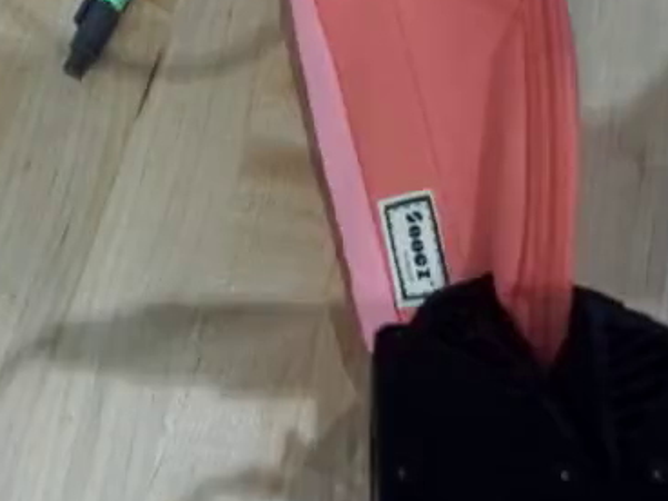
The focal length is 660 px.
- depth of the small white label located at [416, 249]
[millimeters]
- 210 mm
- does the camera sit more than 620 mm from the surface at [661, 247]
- no
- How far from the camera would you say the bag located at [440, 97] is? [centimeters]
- 20.2 cm
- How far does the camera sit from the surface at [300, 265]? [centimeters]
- 26.1 cm
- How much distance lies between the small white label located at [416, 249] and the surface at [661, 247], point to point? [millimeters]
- 129 mm
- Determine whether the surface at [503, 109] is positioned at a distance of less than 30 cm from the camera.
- yes
